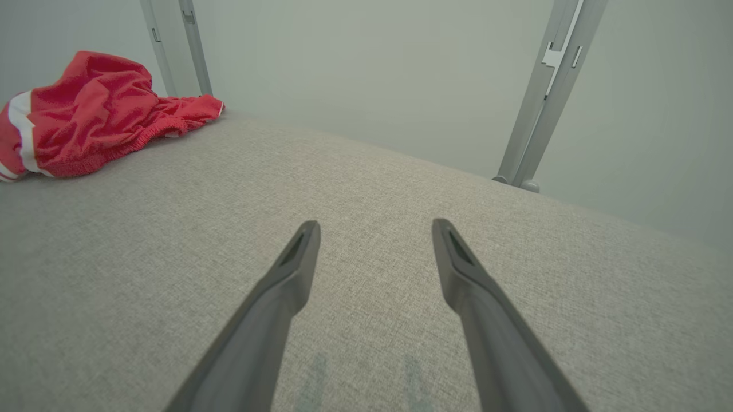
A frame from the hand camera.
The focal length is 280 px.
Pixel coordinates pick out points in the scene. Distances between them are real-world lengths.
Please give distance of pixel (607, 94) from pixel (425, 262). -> 520 millimeters
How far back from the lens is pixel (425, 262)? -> 204 millimeters
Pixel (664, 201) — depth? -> 496 millimeters
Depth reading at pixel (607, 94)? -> 472 millimeters
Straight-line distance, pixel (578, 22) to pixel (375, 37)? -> 378 millimeters
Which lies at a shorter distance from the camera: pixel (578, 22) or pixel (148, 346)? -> pixel (148, 346)
